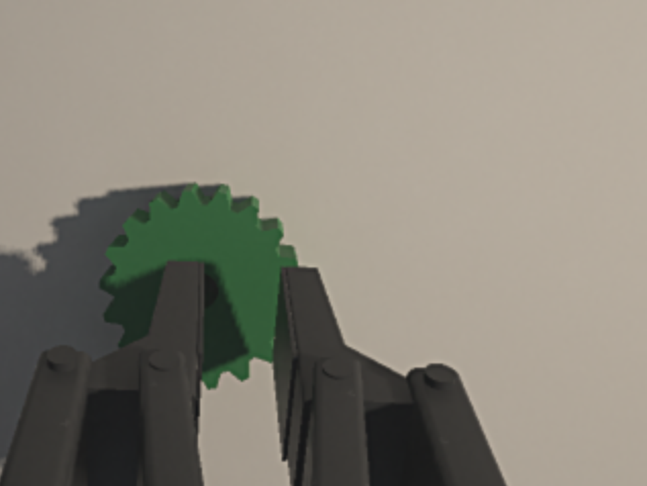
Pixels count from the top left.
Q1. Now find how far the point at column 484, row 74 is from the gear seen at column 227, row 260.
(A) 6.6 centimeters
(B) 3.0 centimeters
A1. A

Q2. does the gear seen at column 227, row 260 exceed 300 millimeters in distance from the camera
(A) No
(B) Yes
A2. A

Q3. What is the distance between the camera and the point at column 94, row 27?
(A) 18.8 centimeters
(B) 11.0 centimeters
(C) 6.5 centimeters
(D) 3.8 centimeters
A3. A

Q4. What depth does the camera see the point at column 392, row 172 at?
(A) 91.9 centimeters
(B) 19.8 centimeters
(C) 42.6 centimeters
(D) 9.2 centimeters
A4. B

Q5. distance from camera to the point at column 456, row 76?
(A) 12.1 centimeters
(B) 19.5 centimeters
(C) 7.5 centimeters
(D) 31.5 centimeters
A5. B

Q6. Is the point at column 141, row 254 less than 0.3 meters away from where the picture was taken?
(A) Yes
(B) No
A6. A

